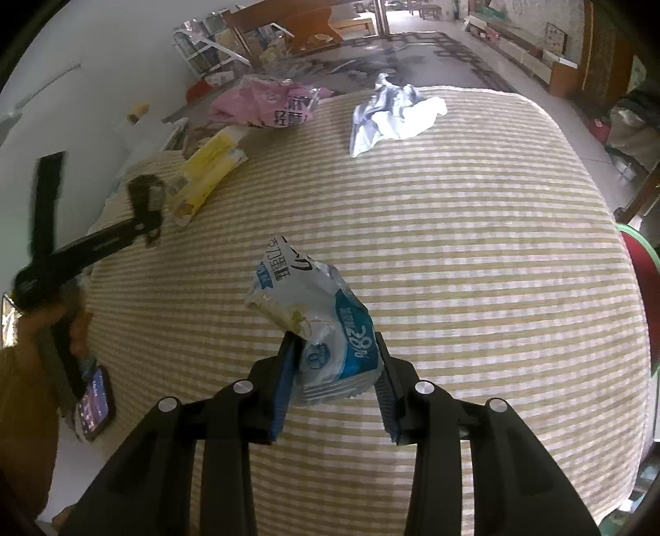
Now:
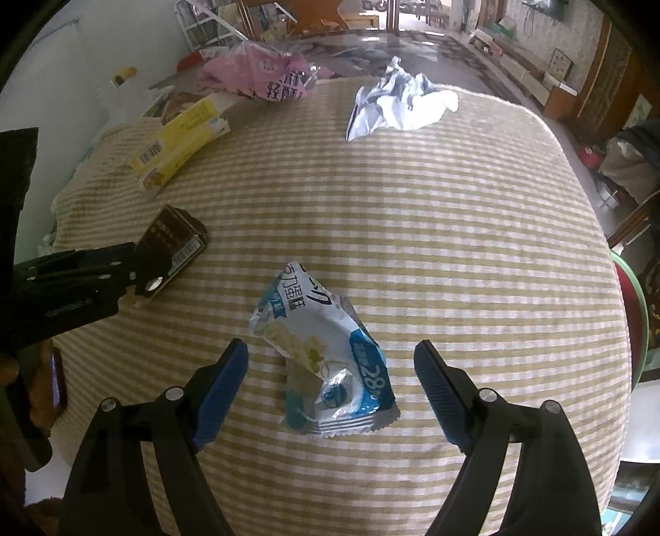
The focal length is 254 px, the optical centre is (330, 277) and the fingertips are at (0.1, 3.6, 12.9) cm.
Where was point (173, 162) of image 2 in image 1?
[200, 192]
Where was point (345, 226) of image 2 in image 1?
[357, 235]
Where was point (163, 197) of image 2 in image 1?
[195, 225]
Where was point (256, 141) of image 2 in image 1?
[272, 166]
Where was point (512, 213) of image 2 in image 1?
[510, 203]
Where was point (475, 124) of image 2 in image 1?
[470, 121]
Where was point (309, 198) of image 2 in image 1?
[324, 214]
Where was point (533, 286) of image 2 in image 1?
[535, 270]
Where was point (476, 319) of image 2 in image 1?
[479, 306]
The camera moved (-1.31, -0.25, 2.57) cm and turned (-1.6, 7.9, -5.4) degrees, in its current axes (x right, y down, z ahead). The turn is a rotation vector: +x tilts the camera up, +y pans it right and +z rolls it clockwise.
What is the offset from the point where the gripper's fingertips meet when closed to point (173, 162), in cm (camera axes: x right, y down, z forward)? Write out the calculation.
In image 1: (200, 192)
Lens distortion: too large to triangulate
Depth ≈ 20.0 cm
Right of the camera ≈ -15.8 cm
Down from the camera ≈ -11.6 cm
Offset = (right, down, depth) - fingertips = (-15.8, -11.6, 20.0) - (0.1, 3.6, 12.9) = (-15.9, -15.2, 7.1) cm
Between the fingers? no
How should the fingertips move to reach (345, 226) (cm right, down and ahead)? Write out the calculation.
In image 1: (357, 235)
Lens distortion: small
Without the rotation = (357, 235) rotated by (1.6, -7.9, 5.4) degrees = (326, 229)
Shift in x = 326 - 345 = -19 px
Pixels from centre = 326 - 330 = -4 px
Depth = (focal length * move right - pixels from centre * move ahead) / shift = (254 * (-1.31) - (-4) * 2.57) / (-19) = (-332.74 - (-10.28)) / (-19) = -322.46 / (-19) = 17.0 cm
Right of the camera = (x - centre x) * depth / focal length = (345 - 330) * 17.0 / 254 = 1.0 cm
Down from the camera = (y - centre y) * depth / focal length = (226 - 277) * 17.0 / 254 = -3.4 cm
Offset = (right, down, depth) - fingertips = (1.0, -3.4, 17.0) - (0.1, 3.6, 12.9) = (0.9, -7.0, 4.1) cm
Between the fingers? no
